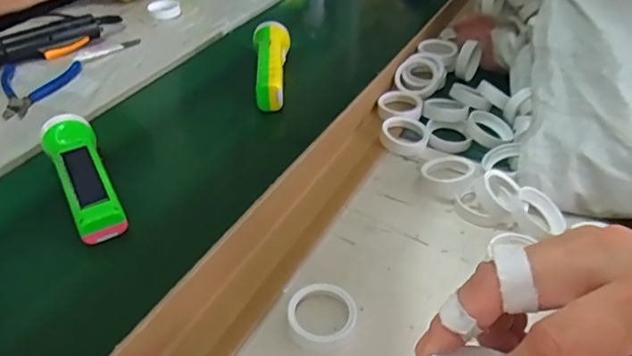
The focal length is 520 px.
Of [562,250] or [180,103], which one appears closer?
[562,250]

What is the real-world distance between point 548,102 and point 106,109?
525 mm

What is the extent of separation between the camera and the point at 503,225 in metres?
0.485

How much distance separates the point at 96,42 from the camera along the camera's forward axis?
811 mm

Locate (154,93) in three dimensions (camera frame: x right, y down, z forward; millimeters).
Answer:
(-214, -112, 689)

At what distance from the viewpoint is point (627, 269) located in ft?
0.582

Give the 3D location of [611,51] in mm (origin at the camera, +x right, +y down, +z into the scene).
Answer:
(291, -125, 511)

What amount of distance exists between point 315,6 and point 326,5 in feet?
0.090

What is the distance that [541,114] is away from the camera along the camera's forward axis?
520 mm

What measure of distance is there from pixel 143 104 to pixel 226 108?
10.9 centimetres

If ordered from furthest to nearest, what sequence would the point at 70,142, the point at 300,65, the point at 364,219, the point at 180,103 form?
the point at 300,65
the point at 180,103
the point at 70,142
the point at 364,219

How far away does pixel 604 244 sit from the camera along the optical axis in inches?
7.44

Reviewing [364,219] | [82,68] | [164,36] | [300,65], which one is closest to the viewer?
[364,219]

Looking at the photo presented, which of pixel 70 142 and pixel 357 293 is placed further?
pixel 70 142

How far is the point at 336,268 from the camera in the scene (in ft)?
1.448

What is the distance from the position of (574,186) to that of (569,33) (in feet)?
0.597

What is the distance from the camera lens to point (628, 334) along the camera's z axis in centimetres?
17.0

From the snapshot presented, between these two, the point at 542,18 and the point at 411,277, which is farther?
the point at 542,18

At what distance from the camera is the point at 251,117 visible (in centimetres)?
65.6

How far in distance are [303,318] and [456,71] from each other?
43.5 centimetres

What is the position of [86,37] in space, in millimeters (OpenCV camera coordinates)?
(-356, -218, 802)

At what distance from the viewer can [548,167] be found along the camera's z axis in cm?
49.4

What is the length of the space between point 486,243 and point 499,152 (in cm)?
12.1
